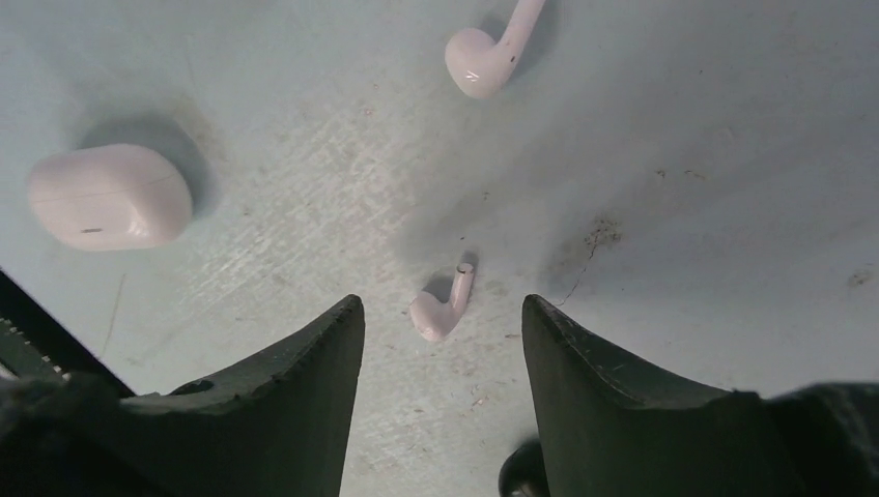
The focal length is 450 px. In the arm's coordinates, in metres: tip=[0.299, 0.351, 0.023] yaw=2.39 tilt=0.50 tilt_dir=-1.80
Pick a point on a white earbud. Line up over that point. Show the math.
White earbud: at (434, 316)
Going straight down, the gripper lands at: (450, 285)
Offset right in the image ≈ -0.004 m
Offset up in the image ≈ -0.009 m
Image right, in the arm's axes = (cos(yaw), sin(yaw)) = (cos(2.39), sin(2.39)) = (-0.731, 0.683)
Image up, in the arm's axes = (-sin(yaw), cos(yaw)) = (-0.683, -0.731)
Move = offset right × image right + offset up × image up = -0.004 × (-0.731, 0.683) + (-0.009) × (-0.683, -0.731) = (0.009, 0.004) m
Target = tip + move = (0.299, 0.351) + (0.009, 0.004) = (0.308, 0.355) m
Length of the move = √(0.009² + 0.004²) = 0.010 m
Lined up to begin with (within 0.02 m)? 0.010 < 0.02, so yes
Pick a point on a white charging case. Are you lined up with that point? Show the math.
White charging case: at (108, 192)
Going straight down, the gripper lands at: (450, 285)
Offset right in the image ≈ -0.117 m
Offset up in the image ≈ 0.034 m
Image right, in the arm's axes = (cos(yaw), sin(yaw)) = (cos(2.39), sin(2.39)) = (-0.731, 0.683)
Image up, in the arm's axes = (-sin(yaw), cos(yaw)) = (-0.683, -0.731)
Move = offset right × image right + offset up × image up = -0.117 × (-0.731, 0.683) + 0.034 × (-0.683, -0.731) = (0.062, -0.105) m
Target = tip + move = (0.299, 0.351) + (0.062, -0.105) = (0.361, 0.246) m
Length of the move = √(0.062² + (-0.105)²) = 0.122 m
Lined up (within 0.02 m)? 0.122 ≥ 0.02, so no
